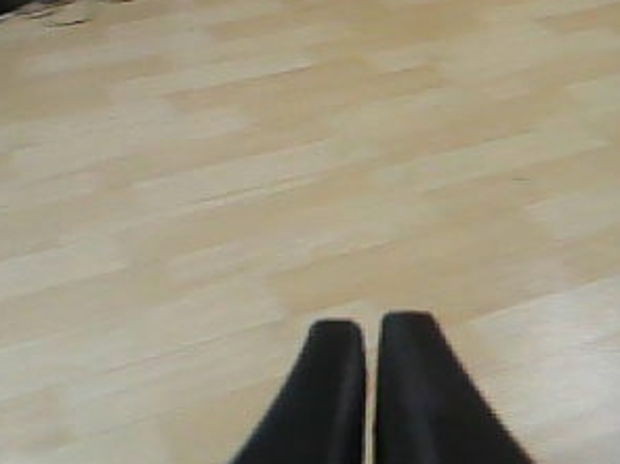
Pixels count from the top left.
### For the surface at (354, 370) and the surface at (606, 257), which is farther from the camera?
the surface at (606, 257)

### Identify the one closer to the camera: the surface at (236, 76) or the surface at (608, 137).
the surface at (608, 137)

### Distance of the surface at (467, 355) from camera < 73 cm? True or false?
false

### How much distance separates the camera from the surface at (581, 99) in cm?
about 220 cm

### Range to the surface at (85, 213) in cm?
about 193 cm

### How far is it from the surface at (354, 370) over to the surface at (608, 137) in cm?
about 204 cm

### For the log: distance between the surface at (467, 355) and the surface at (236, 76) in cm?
about 112 cm

